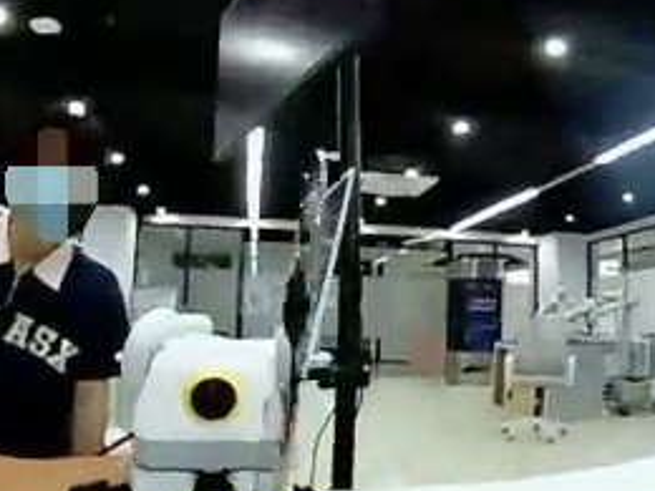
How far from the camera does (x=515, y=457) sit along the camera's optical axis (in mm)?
3370

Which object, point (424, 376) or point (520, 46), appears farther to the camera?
point (424, 376)

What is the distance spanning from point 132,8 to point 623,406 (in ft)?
17.316

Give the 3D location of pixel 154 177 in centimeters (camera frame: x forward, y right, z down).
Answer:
(487.3, -163.0, -66.1)

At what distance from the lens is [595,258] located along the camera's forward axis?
18.870 ft

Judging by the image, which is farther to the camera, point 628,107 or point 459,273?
point 459,273

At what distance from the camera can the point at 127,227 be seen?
4854mm

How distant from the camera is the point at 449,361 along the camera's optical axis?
5342 millimetres

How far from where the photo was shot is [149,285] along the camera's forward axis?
479.8 cm

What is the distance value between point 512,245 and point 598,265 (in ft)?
4.070

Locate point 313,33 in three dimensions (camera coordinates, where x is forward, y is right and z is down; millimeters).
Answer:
(707, -13, -296)

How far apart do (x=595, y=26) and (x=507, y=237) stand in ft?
9.462

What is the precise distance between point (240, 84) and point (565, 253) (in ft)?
18.306

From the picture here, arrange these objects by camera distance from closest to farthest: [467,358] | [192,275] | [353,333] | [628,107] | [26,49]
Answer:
[353,333]
[26,49]
[628,107]
[192,275]
[467,358]

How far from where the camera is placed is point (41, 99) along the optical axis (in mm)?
3720

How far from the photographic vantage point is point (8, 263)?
2.492ft

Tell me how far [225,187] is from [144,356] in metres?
4.817

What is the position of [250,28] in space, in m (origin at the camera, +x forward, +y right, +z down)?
(0.931, -0.133, -0.406)

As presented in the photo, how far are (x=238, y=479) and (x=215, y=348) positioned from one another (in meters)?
0.066

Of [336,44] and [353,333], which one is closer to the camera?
[336,44]

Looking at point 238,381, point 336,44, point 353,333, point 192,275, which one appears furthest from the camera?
point 192,275

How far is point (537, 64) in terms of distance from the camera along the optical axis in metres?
3.547

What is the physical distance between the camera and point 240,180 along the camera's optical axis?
4996 mm
